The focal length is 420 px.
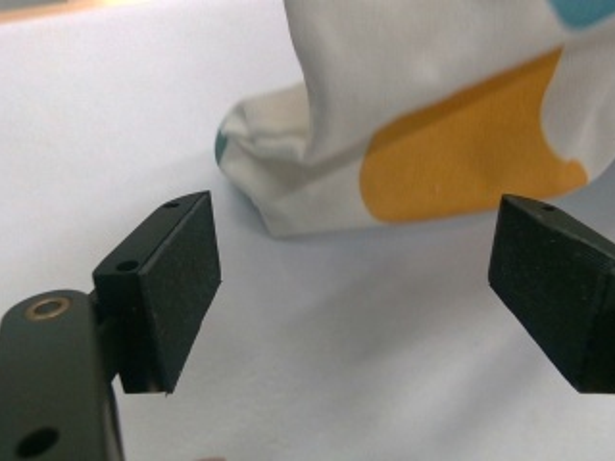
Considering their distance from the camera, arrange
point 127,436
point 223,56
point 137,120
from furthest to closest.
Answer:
point 223,56, point 137,120, point 127,436

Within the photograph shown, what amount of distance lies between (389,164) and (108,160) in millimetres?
159

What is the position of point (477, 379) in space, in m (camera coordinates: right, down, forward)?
(0.072, 0.063, 0.172)

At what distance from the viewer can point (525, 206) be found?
0.313 feet

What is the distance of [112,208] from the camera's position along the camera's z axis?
0.215 m

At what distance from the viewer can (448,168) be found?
0.171 metres

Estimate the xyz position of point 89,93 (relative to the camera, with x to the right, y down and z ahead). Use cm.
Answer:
(-14.0, -8.9, 27.3)

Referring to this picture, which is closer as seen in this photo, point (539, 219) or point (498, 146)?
point (539, 219)

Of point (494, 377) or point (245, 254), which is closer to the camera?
point (494, 377)

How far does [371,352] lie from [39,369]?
138 mm

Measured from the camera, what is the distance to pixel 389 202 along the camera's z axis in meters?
0.180

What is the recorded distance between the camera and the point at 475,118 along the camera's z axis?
0.159 meters

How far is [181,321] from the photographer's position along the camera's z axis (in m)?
0.088

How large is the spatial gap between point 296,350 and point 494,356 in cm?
8.7

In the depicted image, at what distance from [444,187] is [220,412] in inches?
5.05

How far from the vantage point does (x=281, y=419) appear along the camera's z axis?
15.9 centimetres

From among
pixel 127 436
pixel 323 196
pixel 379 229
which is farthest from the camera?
pixel 379 229

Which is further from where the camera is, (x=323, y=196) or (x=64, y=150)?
(x=64, y=150)

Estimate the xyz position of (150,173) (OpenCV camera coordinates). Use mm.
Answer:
(-86, -31, 232)

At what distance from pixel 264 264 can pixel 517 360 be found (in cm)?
12.2

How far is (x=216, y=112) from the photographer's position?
26.9cm

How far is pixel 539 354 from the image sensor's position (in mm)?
180

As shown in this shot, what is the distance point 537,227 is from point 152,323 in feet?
0.269
